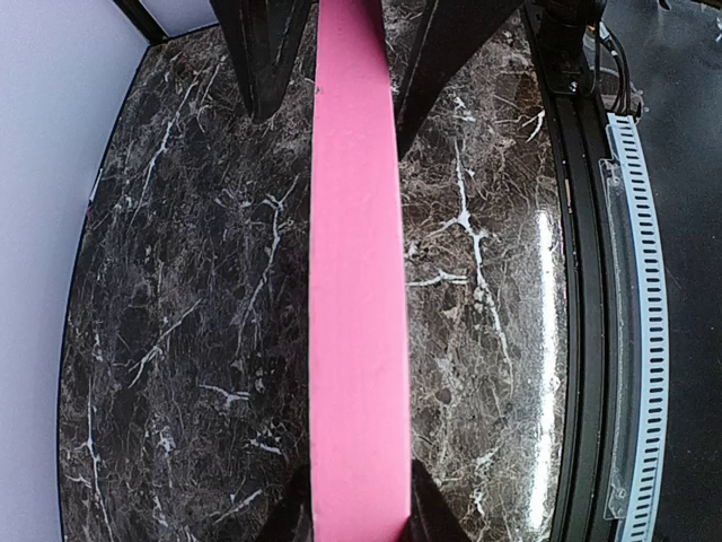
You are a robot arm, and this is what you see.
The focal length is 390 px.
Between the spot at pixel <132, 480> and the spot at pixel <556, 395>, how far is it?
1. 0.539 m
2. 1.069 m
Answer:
1. 0.539 m
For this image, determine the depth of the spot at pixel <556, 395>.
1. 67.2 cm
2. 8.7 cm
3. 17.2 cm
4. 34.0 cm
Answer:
4. 34.0 cm
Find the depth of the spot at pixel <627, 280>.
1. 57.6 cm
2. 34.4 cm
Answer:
2. 34.4 cm
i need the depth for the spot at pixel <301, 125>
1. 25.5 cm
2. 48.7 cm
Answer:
2. 48.7 cm
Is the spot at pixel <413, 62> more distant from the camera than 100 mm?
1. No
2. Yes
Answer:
1. No
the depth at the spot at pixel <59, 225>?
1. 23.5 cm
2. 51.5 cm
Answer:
2. 51.5 cm
